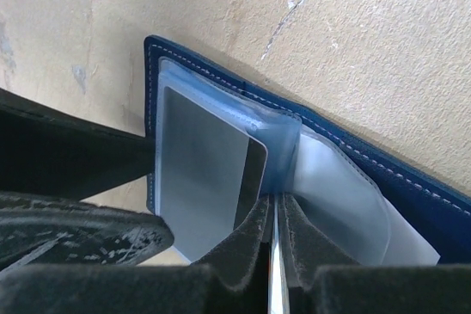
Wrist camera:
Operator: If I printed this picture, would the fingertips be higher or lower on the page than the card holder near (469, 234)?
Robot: higher
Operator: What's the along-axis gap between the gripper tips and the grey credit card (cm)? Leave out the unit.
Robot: 1.3
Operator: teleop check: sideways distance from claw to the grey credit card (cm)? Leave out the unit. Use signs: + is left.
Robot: +2.6
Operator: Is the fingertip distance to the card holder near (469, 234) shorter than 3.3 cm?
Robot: no
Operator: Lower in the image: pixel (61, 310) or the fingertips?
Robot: pixel (61, 310)
